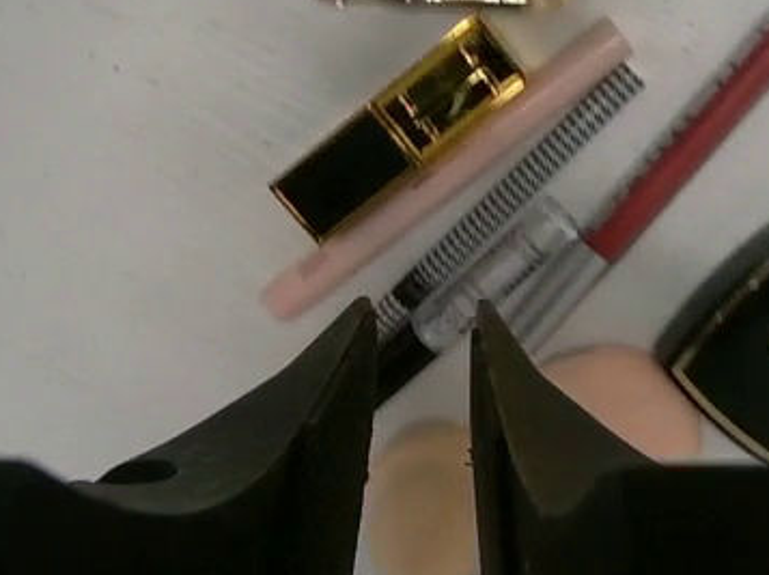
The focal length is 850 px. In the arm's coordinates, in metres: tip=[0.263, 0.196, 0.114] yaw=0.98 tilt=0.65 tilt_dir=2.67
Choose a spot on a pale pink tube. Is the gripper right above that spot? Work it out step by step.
Pale pink tube: at (574, 72)
Where the gripper would land: (467, 201)
Offset right in the picture ≈ 0.029 m
Offset up in the picture ≈ 0.038 m
Picture right, in the arm's axes = (cos(yaw), sin(yaw)) = (cos(0.98), sin(0.98)) = (0.557, 0.830)
Picture up, in the arm's axes = (-sin(yaw), cos(yaw)) = (-0.830, 0.557)
Move = offset right · picture right + offset up · picture up = 0.029 · (0.557, 0.830) + 0.038 · (-0.830, 0.557) = (-0.015, 0.045) m
Target = tip + move = (0.263, 0.196) + (-0.015, 0.045) = (0.248, 0.241) m
Length of the move = √((-0.015)² + 0.045²) = 0.047 m
Lined up (within 0.02 m)? 0.047 ≥ 0.02, so no
